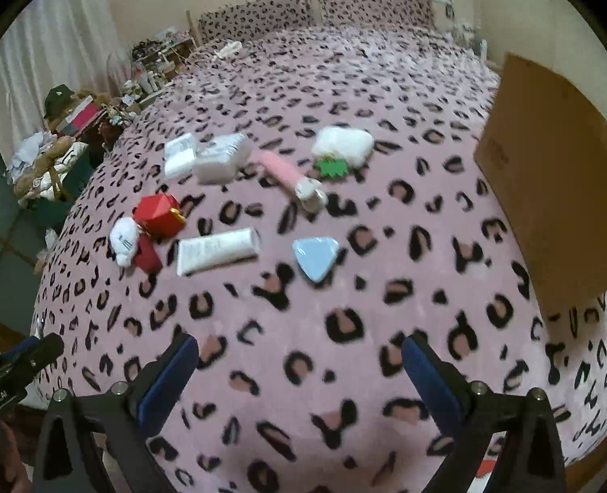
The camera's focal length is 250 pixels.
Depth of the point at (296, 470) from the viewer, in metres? 0.147
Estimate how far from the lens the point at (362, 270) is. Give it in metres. 0.228
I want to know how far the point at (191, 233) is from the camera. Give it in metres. 0.294
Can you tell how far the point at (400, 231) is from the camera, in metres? 0.237
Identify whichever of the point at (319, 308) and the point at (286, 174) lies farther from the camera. point at (286, 174)
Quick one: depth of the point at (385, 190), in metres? 0.262
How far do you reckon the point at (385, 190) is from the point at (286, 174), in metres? 0.113
